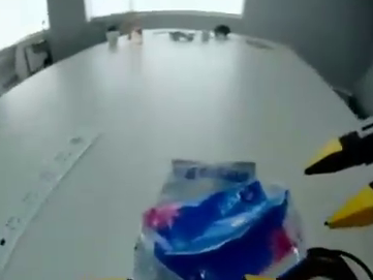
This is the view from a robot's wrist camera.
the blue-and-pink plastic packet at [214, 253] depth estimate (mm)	147
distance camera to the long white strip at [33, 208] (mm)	217
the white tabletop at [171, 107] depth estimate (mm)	429
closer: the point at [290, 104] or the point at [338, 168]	point at [338, 168]
